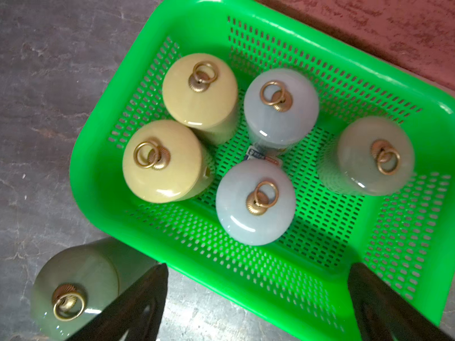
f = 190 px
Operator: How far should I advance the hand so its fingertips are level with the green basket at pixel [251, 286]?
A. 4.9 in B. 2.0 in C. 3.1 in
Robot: B
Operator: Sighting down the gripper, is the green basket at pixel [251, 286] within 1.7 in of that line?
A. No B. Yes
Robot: A
